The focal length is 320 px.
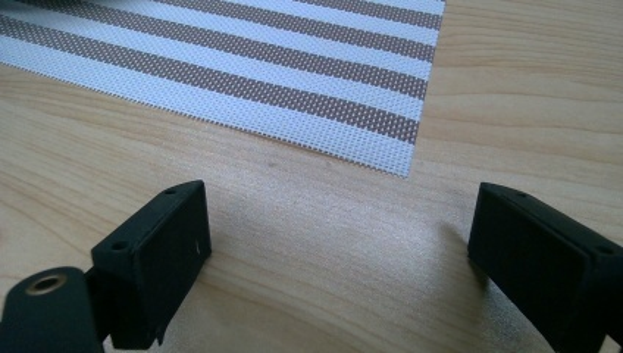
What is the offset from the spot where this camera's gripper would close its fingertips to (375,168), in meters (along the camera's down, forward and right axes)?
(-0.009, 0.002, 0.014)

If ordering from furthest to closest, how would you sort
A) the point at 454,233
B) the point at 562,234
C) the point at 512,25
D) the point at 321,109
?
the point at 512,25 → the point at 321,109 → the point at 454,233 → the point at 562,234

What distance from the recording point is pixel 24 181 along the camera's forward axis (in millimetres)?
112

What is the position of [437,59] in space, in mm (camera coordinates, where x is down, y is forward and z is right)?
(-52, 141, 56)

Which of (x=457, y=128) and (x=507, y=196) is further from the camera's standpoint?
(x=457, y=128)

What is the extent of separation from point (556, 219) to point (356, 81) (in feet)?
0.295

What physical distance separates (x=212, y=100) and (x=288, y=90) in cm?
3.1

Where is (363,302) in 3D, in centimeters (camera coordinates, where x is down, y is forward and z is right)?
(3.7, 9.3, 1.5)

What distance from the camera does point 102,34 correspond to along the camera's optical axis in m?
0.148

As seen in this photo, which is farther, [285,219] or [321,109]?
[321,109]

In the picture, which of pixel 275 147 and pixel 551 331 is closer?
pixel 551 331

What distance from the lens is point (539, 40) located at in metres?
0.148

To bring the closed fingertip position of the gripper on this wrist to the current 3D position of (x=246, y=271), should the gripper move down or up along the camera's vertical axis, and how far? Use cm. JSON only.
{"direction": "down", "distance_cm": 2.2}

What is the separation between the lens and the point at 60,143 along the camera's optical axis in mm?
120

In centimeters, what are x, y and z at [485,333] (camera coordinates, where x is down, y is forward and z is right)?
(4.4, 8.9, 4.9)

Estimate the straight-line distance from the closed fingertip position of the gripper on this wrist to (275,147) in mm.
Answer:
29

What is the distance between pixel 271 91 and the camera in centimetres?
13.1

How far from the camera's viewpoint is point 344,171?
114 mm

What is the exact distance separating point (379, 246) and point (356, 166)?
1.16 inches

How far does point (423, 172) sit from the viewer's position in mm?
114

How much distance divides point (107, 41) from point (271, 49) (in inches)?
2.99

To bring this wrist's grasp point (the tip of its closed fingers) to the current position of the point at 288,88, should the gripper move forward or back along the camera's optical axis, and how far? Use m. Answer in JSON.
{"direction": "forward", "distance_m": 0.020}

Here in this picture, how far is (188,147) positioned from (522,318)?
0.121 m

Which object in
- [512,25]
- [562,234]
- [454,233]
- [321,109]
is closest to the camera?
[562,234]

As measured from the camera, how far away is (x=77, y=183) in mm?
112

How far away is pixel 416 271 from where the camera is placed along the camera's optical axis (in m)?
0.098

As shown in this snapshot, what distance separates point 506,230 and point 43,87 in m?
0.176
